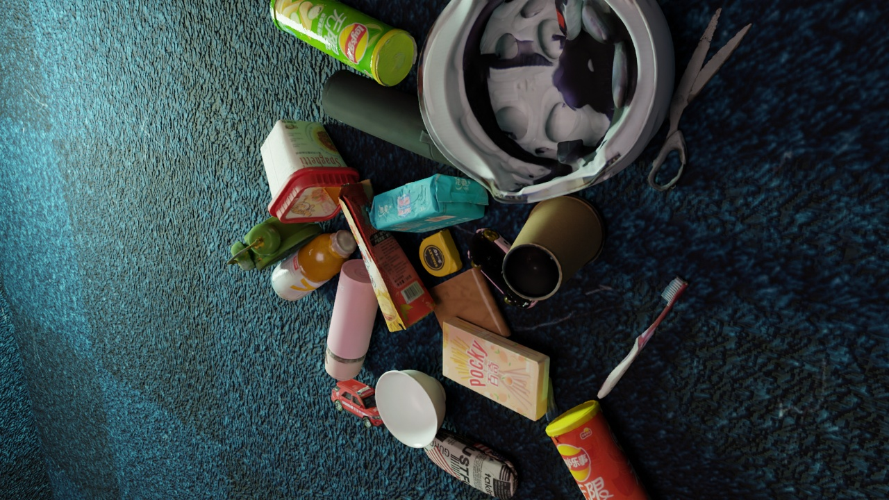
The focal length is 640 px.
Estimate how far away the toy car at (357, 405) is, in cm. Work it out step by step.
Edge pixels: (331, 391), (383, 422)
Physical size parallel to the image plane ≈ 9.7 cm
Size in the image = √((383 − 331)² + (422 − 391)²) = 61 px
Distance = focal length × physical size / size in the image = 640 × 9.7 / 61 = 101.8 cm
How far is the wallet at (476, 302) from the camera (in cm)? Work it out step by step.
Edge pixels: (472, 268), (505, 337)
Physical size parallel to the image plane ≈ 10.3 cm
Size in the image = √((505 − 472)² + (337 − 268)²) = 76 px
Distance = focal length × physical size / size in the image = 640 × 10.3 / 76 = 86.7 cm
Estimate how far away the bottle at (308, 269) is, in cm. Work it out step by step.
Edge pixels: (275, 292), (353, 236)
Physical size parallel to the image plane ≈ 15.1 cm
Size in the image = √((353 − 275)² + (292 − 236)²) = 96 px
Distance = focal length × physical size / size in the image = 640 × 15.1 / 96 = 100.7 cm
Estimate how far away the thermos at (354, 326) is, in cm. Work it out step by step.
Edge pixels: (361, 259), (338, 380)
Physical size parallel to the image plane ≈ 19.1 cm
Size in the image = √((361 − 338)² + (380 − 259)²) = 123 px
Distance = focal length × physical size / size in the image = 640 × 19.1 / 123 = 99.4 cm
